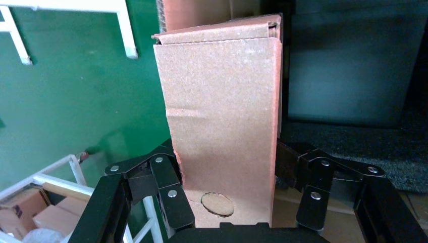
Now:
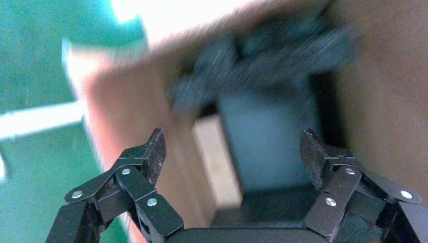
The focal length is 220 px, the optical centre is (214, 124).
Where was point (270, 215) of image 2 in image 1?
[325, 140]
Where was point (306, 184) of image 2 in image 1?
[377, 118]
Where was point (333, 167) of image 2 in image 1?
on the gripper
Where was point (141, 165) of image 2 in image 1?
on the gripper
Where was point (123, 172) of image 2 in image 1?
on the gripper
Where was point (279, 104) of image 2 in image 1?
[393, 0]
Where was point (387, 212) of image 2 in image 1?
on the gripper
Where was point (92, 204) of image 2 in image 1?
on the gripper
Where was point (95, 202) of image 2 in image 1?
on the gripper
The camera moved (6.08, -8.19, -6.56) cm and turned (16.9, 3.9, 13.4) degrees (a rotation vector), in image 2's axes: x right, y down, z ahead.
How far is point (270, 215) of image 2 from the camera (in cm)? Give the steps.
Match in image 1: (325, 140)
Lens distortion: small
Corrected for the turn = (325, 140) rotated by (-16.9, -3.9, -13.4) degrees = (320, 181)
Parallax in x = 320 - 270 = 50 px
Pixels from centre = 320 - 214 = 106 px
Depth = (focal length * move right - pixels from centre * move ahead) / parallax = (220 * 6.08 - 106 * (-6.56)) / 50 = (1337.6 - (-695.36)) / 50 = 2032.96 / 50 = 40.7 cm
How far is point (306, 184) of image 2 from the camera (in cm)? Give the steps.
Match in image 1: (377, 118)
Lens distortion: small
Corrected for the turn = (377, 118) rotated by (-16.9, -3.9, -13.4) degrees = (358, 147)
Parallax in x = 358 - 306 = 52 px
Pixels from centre = 358 - 214 = 144 px
Depth = (focal length * move right - pixels from centre * move ahead) / parallax = (220 * 6.08 - 144 * (-6.56)) / 52 = (1337.6 - (-944.64)) / 52 = 2282.24 / 52 = 43.9 cm
